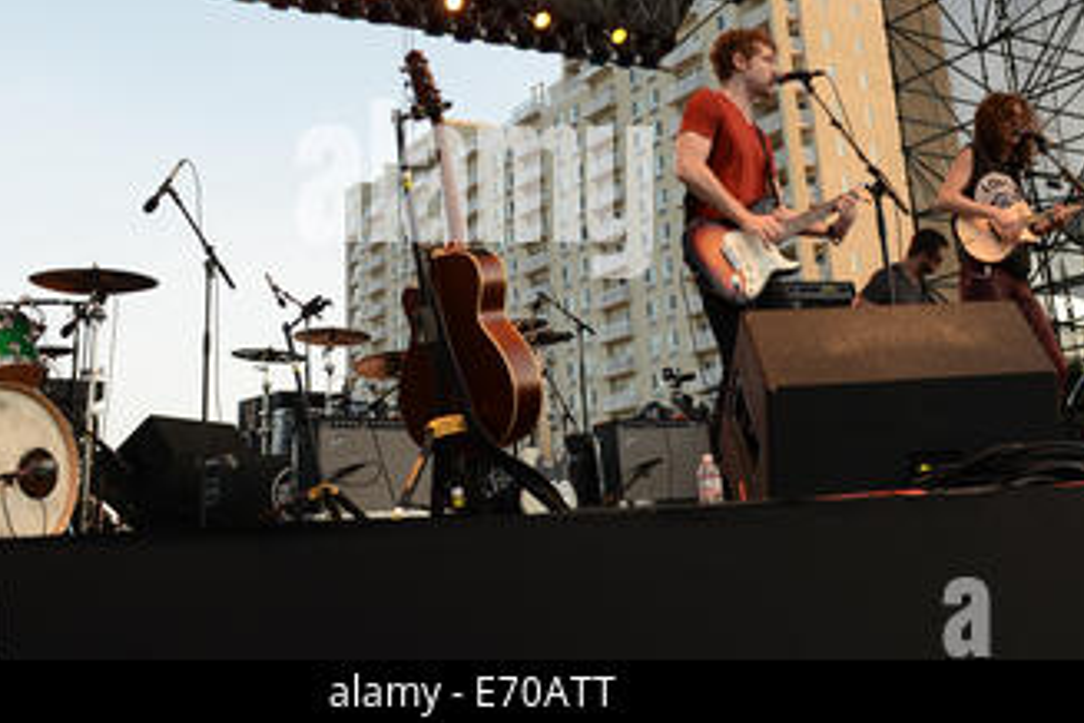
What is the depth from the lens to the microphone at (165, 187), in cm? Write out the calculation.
Edges: (189, 160), (145, 214)
True span across the view ≈ 34.8 cm
Span in pixels = √((189 − 145)² + (214 − 160)²) = 70 px
Focal length ≈ 1060 px
Depth = focal length × true span ÷ span in pixels = 1060 × 34.8 ÷ 70 = 527.0 cm
